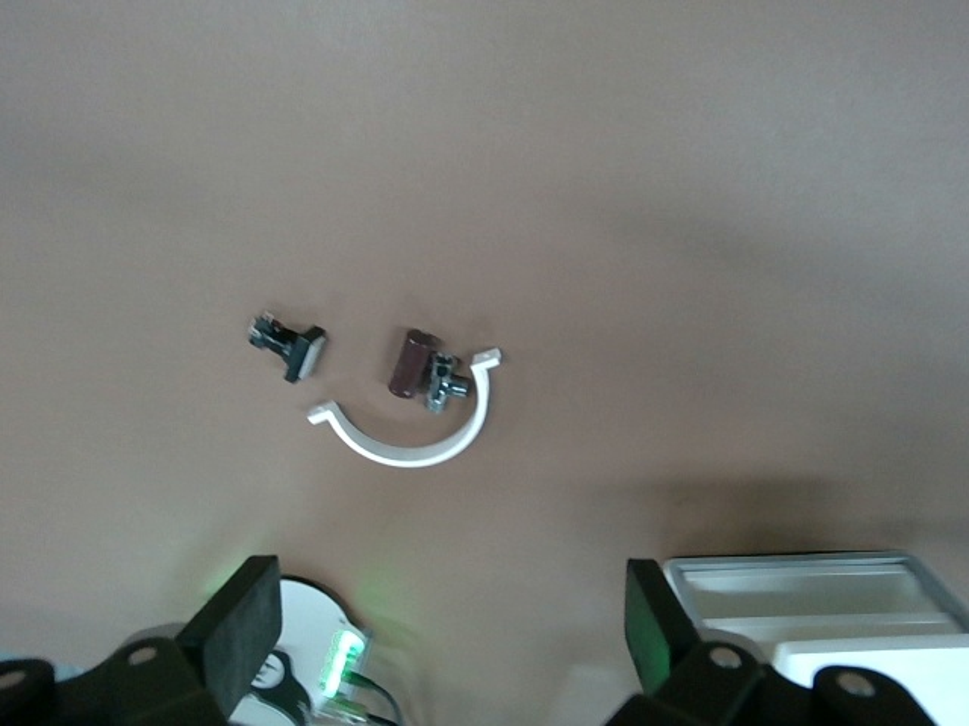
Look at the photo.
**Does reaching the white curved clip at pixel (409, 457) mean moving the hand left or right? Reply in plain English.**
To grasp the white curved clip at pixel (409, 457), the jaws have to slide left.

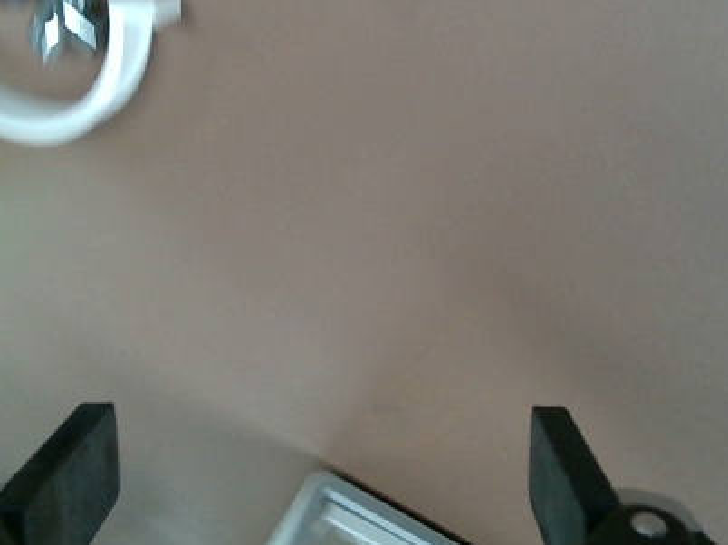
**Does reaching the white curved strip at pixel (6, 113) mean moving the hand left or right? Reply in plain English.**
To grasp the white curved strip at pixel (6, 113), the jaws have to slide left.

